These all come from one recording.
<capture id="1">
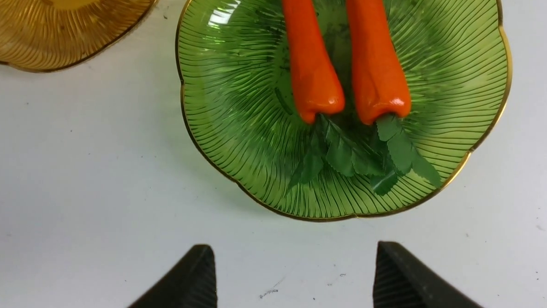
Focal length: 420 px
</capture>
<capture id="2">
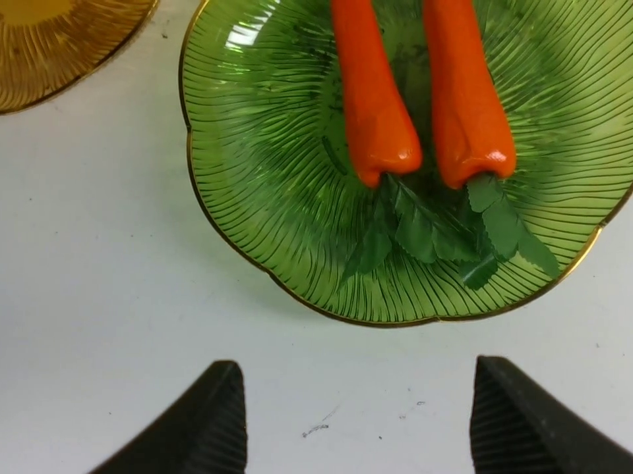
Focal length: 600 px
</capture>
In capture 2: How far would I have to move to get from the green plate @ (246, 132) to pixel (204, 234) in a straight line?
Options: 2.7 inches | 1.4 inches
2.7 inches
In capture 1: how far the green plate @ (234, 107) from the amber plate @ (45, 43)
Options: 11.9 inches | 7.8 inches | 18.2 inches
7.8 inches
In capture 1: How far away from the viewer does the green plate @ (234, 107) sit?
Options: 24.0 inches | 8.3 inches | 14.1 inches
14.1 inches
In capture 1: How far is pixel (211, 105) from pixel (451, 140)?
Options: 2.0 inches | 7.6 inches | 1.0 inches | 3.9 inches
7.6 inches
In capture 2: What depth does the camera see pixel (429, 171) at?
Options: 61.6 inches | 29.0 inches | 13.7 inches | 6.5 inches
13.7 inches
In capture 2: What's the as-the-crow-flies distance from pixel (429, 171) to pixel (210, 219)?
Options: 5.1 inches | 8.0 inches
5.1 inches
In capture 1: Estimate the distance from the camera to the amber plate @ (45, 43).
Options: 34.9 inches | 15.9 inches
15.9 inches
